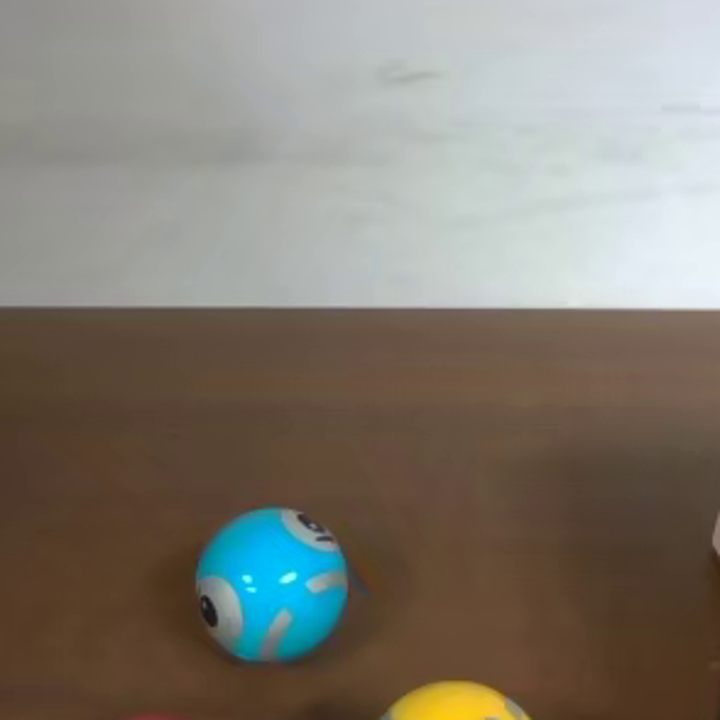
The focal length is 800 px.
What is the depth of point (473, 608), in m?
0.34
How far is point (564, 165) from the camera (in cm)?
56.7
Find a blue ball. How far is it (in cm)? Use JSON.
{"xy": [275, 569], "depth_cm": 29.4}
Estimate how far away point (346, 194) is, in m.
0.59
